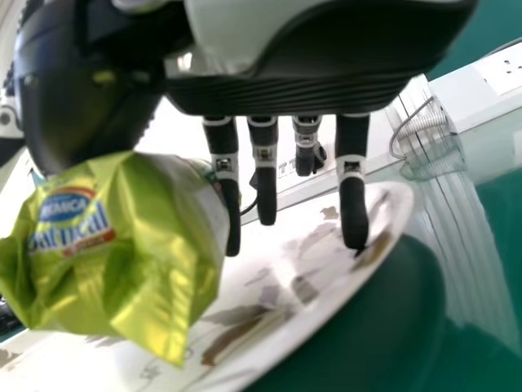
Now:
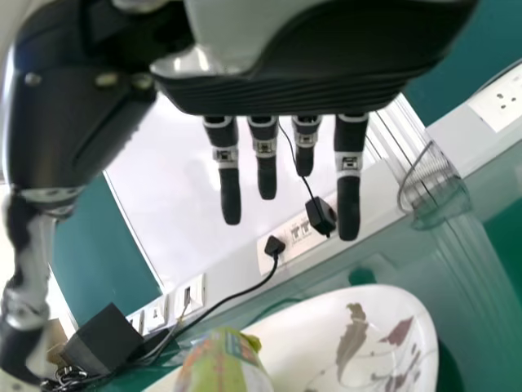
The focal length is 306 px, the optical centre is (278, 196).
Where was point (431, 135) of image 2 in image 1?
[433, 89]
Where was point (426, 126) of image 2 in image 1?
[430, 80]
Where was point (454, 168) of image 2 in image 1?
[452, 124]
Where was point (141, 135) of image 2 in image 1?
hidden
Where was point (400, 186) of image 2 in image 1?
[395, 133]
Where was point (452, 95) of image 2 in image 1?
[459, 55]
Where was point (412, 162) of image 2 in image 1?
[409, 114]
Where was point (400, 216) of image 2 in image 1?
[390, 161]
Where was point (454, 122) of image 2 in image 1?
[458, 80]
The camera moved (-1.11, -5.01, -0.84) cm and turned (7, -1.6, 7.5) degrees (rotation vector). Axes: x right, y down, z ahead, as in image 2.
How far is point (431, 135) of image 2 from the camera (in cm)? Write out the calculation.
Match in image 1: (433, 89)
Lens distortion: too large to triangulate
Depth by eye ≈ 48.6 cm
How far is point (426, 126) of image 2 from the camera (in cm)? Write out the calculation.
Match in image 1: (430, 80)
Lens distortion: too large to triangulate
Depth by eye ≈ 50.8 cm
